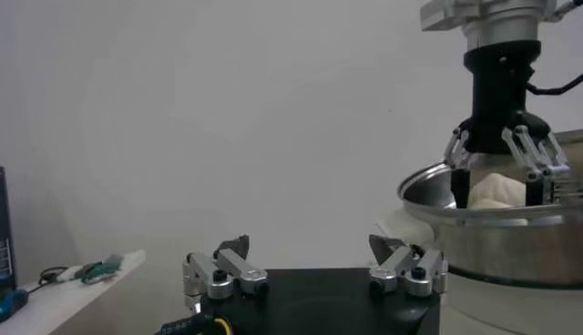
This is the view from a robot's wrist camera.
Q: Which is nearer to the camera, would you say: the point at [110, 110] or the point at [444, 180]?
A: The point at [444, 180].
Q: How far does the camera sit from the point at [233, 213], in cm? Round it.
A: 68 cm.
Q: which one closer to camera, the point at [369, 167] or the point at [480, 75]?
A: The point at [480, 75].
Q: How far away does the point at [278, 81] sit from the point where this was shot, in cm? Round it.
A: 65 cm.
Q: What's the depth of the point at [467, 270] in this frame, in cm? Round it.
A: 30 cm.
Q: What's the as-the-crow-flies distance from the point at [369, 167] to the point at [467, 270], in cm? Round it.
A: 38 cm.
